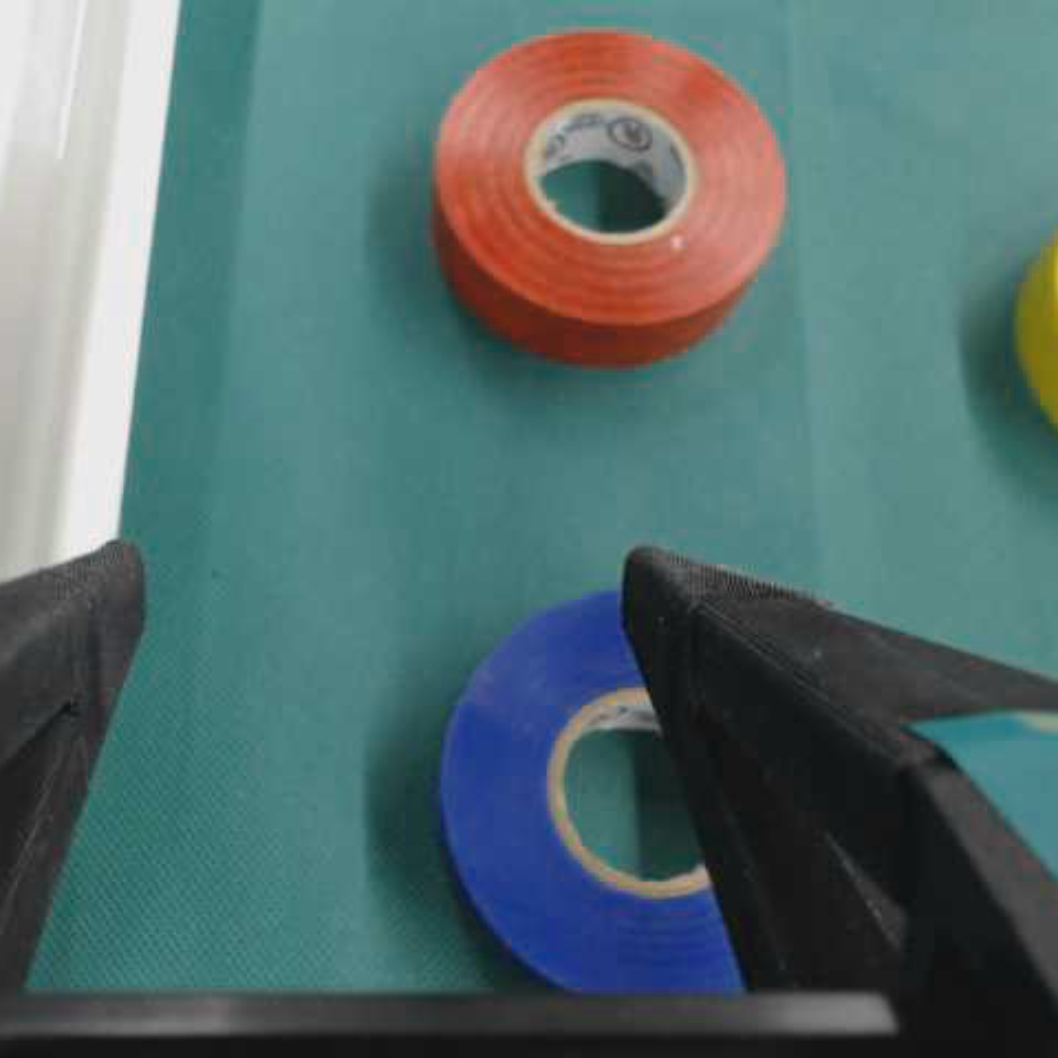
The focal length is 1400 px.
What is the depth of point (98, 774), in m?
0.260
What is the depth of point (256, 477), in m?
0.284
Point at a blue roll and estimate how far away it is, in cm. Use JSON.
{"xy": [598, 926], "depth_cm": 23.5}
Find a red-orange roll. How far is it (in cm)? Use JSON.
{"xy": [578, 296], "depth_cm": 28.3}
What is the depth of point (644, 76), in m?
0.304
